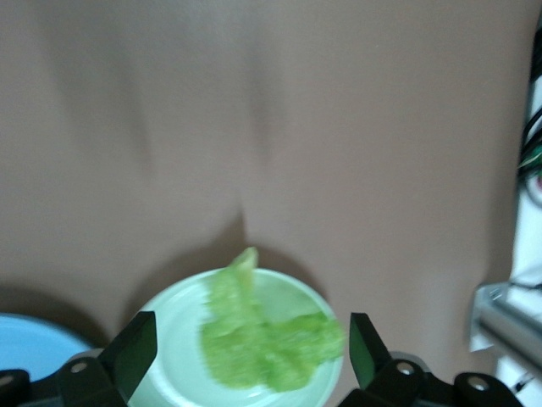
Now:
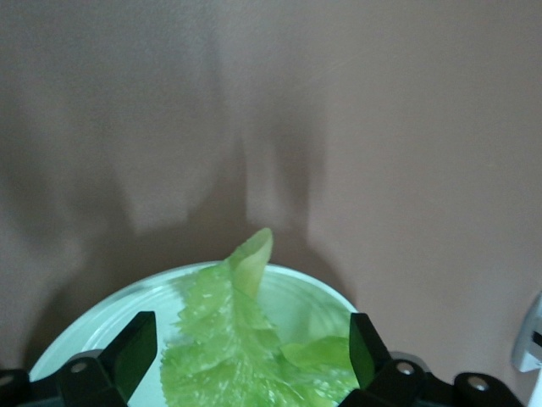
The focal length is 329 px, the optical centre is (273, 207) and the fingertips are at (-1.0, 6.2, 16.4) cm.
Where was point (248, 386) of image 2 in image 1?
[252, 349]
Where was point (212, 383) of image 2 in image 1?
[228, 345]
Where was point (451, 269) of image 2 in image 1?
[397, 269]
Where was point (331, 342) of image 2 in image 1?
[303, 319]
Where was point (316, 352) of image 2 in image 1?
[294, 325]
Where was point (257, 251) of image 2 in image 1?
[245, 260]
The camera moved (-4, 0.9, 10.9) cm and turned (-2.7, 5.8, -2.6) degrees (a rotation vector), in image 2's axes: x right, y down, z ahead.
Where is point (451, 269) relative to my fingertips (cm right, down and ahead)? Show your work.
Match in image 1: (397, 269)
Lens distortion: small
Without the rotation = (397, 269) rotated by (2.7, -5.8, 2.6) degrees = (357, 256)
Shift in x = 357 - 451 = -94 px
Pixels from centre = 357 - 273 = 84 px
Depth = (focal length * move right - pixels from centre * move ahead) / shift = (329 * (-4) - 84 * 10.9) / (-94) = (-1316 - 915.6) / (-94) = -2231.6 / (-94) = 23.7 cm
Right of the camera = (x - centre x) * depth / focal length = (451 - 273) * 23.7 / 329 = 12.8 cm
Down from the camera = (y - centre y) * depth / focal length = (269 - 207) * 23.7 / 329 = 4.5 cm
Offset = (right, down, depth) - fingertips = (12.8, 4.5, 23.7) - (-1.0, 6.2, 16.4) = (13.8, -1.7, 7.3) cm
Between the fingers? no
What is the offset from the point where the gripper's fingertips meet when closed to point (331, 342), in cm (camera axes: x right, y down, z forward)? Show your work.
Match in image 1: (303, 319)
Lens distortion: small
Without the rotation = (303, 319) rotated by (2.7, -5.8, 2.6) degrees = (265, 302)
Shift in x = 265 - 331 = -66 px
Pixels from centre = 265 - 273 = -8 px
Depth = (focal length * move right - pixels from centre * move ahead) / shift = (329 * (-4) - (-8) * 10.9) / (-66) = (-1316 - (-87.2)) / (-66) = -1228.8 / (-66) = 18.6 cm
Right of the camera = (x - centre x) * depth / focal length = (331 - 273) * 18.6 / 329 = 3.3 cm
Down from the camera = (y - centre y) * depth / focal length = (342 - 207) * 18.6 / 329 = 7.6 cm
Offset = (right, down, depth) - fingertips = (3.3, 7.6, 18.6) - (-1.0, 6.2, 16.4) = (4.3, 1.4, 2.2) cm
Between the fingers? no
